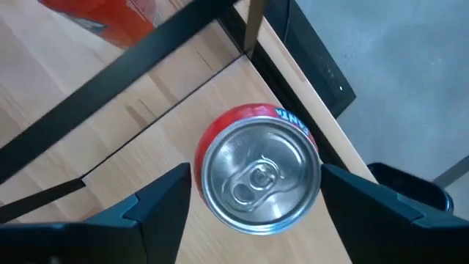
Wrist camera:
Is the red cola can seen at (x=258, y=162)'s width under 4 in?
Yes.

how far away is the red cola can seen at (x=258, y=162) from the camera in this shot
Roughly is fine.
4 in.

